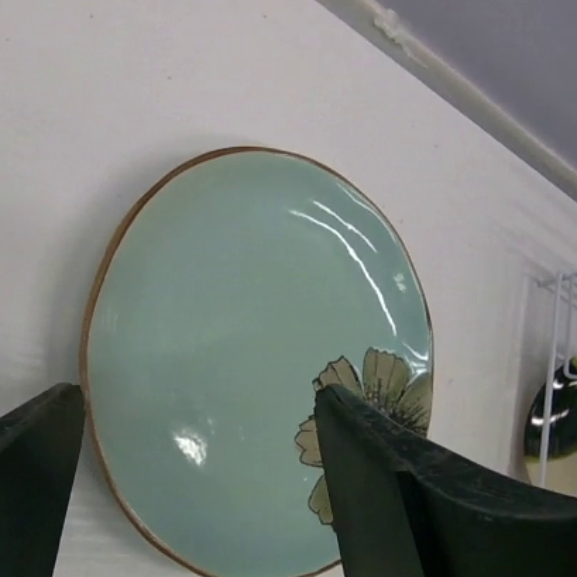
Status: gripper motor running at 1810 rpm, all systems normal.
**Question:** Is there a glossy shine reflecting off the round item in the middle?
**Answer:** Yes, there is.

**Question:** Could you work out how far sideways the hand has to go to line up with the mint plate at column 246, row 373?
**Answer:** Right: 1.8 cm

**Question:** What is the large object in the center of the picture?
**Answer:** A plate

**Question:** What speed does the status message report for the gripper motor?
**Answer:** 1810 rpm

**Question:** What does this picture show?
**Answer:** A pale green plate with a brown rim and a flower design sits on a white surface between dark gripper fingers, with part of a white wire rack at the right.

